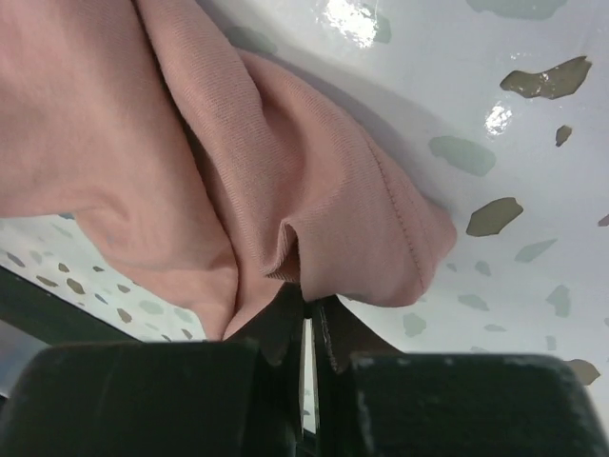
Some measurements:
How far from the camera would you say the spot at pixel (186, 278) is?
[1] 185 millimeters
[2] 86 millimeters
[1]

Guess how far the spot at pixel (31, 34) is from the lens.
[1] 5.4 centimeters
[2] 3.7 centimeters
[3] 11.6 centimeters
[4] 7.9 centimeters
[3]

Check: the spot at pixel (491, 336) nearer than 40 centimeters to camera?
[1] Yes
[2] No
[1]

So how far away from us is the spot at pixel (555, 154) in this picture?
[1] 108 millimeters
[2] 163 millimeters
[1]

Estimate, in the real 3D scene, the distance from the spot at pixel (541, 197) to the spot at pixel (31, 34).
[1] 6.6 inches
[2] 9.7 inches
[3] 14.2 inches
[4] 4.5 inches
[1]

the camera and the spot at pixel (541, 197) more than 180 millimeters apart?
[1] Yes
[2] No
[2]

